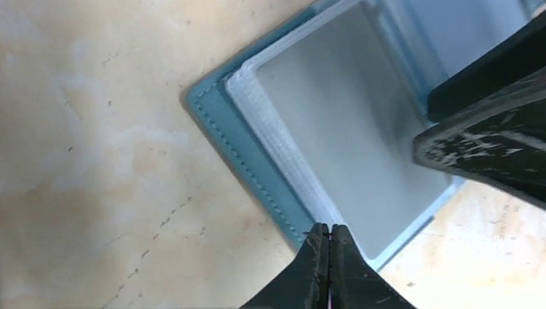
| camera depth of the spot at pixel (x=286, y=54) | 16.3 centimetres |
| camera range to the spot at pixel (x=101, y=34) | 14.6 centimetres |
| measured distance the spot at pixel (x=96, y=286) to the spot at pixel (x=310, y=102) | 9.6 centimetres |
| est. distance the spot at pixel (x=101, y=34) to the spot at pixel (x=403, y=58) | 11.3 centimetres |
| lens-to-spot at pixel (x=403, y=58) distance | 18.1 centimetres |
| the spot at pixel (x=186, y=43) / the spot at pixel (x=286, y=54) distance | 3.5 centimetres |
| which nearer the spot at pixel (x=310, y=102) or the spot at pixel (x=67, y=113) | The spot at pixel (x=67, y=113) |
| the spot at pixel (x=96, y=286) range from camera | 14.8 centimetres |
